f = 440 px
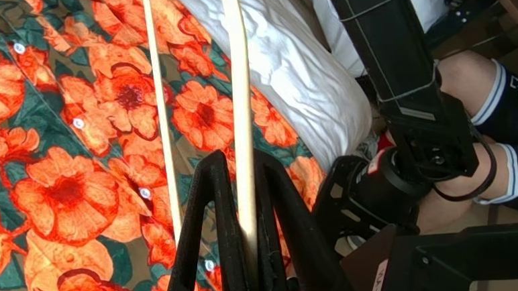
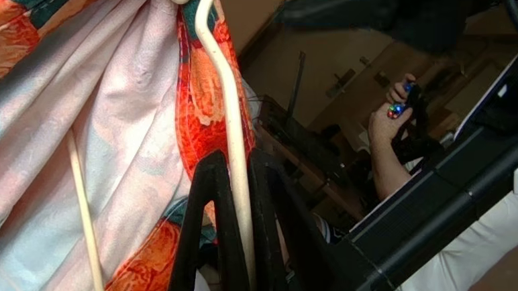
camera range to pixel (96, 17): 0.139 m.
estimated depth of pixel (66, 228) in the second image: 0.162 m.
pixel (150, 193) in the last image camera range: 0.158 m.
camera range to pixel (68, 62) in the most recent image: 0.139 m.
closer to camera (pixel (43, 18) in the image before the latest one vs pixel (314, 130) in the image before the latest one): Pixel (43, 18) in the image before the latest one.
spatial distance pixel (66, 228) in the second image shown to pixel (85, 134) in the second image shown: 0.040 m.
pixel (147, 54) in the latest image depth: 0.150 m.
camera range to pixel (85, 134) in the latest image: 0.155 m.
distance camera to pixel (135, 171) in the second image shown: 0.158 m.
